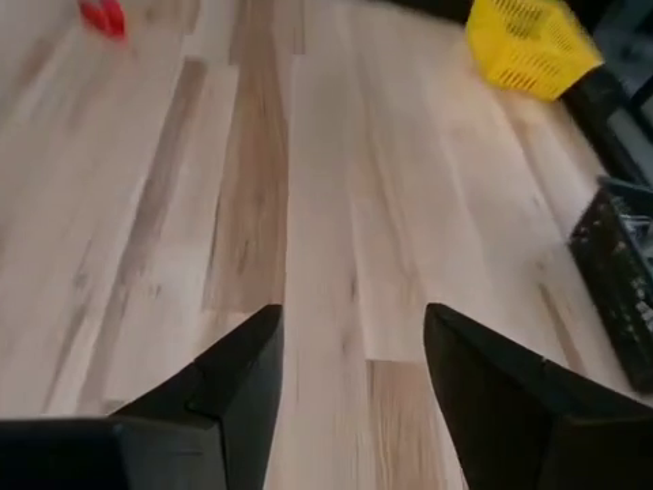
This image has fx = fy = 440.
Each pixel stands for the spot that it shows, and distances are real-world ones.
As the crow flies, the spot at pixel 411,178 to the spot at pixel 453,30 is 0.315 meters.
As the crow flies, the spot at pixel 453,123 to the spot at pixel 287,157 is 0.182 meters.
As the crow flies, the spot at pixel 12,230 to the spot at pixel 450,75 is 0.422 meters.
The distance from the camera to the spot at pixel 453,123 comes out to 0.413 meters.
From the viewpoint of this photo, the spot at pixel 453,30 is 0.551 meters away.
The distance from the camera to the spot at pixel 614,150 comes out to 0.445 meters.
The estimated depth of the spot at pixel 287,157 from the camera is 0.316 meters.
